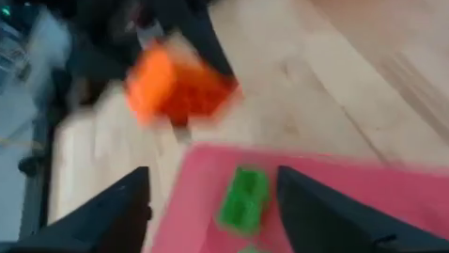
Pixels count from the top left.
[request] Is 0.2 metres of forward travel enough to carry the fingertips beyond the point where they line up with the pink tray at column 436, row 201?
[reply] Yes
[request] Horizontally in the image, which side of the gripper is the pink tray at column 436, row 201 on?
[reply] Right
